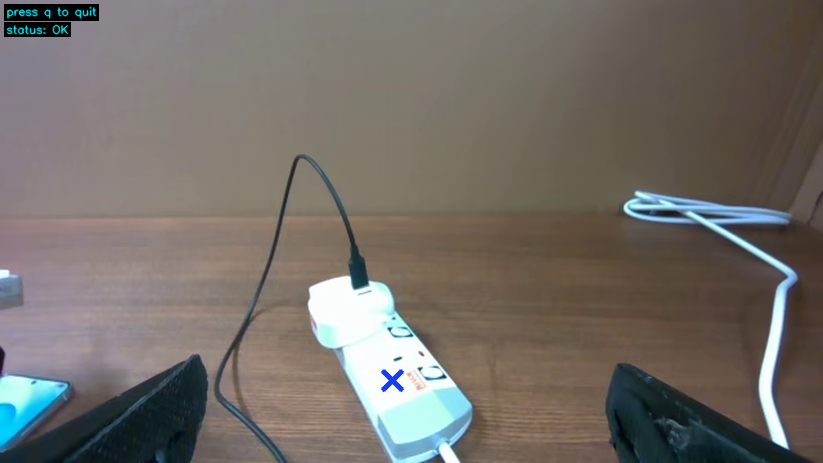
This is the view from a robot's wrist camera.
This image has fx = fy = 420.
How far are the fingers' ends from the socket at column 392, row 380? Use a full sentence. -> The socket at column 392, row 380 lies roughly 0.224 metres from the fingertips.
